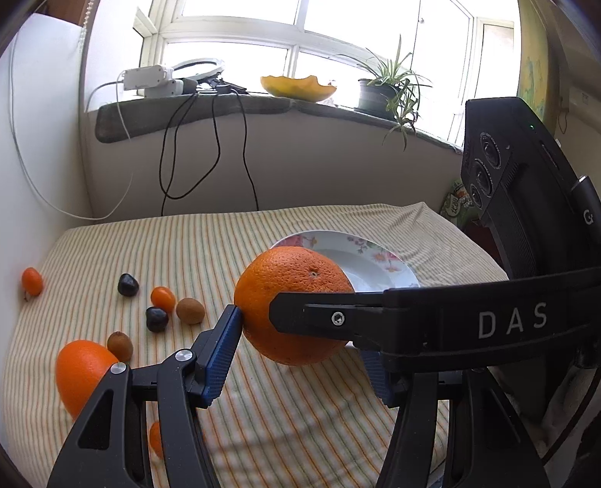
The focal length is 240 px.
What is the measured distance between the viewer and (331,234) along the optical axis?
0.315 metres

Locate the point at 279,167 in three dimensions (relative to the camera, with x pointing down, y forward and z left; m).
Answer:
(-0.175, 0.520, 0.047)

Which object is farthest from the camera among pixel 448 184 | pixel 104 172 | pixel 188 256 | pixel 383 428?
pixel 448 184

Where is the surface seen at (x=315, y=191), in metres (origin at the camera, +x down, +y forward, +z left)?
(-0.136, 0.596, -0.040)

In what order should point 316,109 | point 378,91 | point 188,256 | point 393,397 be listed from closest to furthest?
point 393,397
point 188,256
point 316,109
point 378,91

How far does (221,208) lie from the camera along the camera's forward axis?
51.7 cm

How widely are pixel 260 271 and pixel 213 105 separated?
415 millimetres

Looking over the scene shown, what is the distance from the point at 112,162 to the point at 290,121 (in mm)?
393

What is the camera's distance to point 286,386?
0.541 ft

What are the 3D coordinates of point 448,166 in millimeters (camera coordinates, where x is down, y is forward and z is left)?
(-300, 746, -570)

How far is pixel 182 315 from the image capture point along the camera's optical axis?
0.192m

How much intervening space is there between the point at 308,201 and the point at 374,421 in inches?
20.89

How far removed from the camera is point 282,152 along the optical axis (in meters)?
0.501

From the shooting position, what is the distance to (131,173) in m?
0.379

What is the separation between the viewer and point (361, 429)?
13.8 centimetres

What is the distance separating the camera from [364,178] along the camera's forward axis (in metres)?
0.633

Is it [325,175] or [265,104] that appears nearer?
[265,104]

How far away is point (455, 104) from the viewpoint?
4.893 feet

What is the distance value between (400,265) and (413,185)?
0.574 m

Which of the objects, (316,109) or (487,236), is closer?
(316,109)

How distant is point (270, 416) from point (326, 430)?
0.044m

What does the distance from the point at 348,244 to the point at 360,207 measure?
7.53 inches
